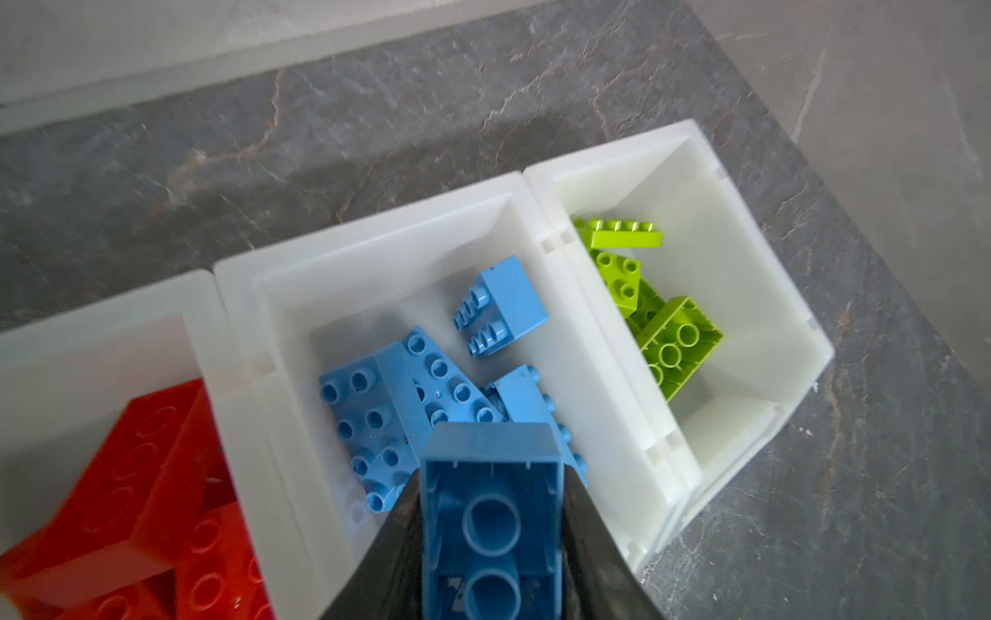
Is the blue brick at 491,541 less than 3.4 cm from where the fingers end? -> Yep
